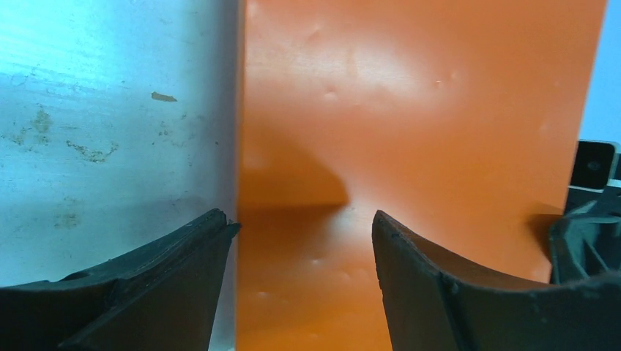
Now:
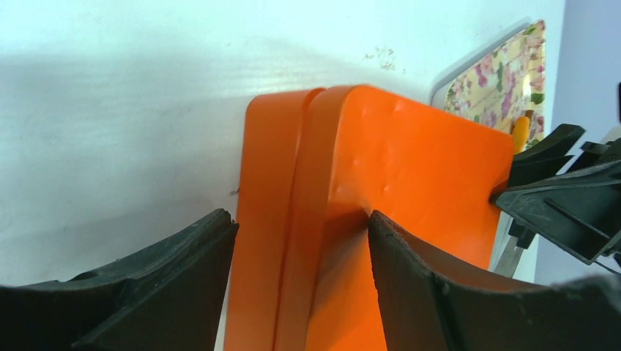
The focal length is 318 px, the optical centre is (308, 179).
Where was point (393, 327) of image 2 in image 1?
on the gripper
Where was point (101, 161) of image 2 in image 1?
out of view
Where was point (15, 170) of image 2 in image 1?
out of view
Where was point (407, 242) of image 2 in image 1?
on the gripper
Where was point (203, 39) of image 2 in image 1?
out of view
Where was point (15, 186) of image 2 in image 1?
out of view
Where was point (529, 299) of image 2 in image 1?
on the gripper
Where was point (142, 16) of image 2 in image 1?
out of view
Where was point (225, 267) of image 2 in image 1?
on the gripper
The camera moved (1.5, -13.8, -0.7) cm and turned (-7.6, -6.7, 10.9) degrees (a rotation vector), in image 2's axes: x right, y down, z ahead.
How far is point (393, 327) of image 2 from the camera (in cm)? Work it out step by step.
Match in image 1: it moves with the camera, so can't triangulate
Depth by eye ≈ 10.1 cm
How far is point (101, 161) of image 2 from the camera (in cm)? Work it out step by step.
Match in image 1: out of view, so can't triangulate
Depth by eye ≈ 13.8 cm
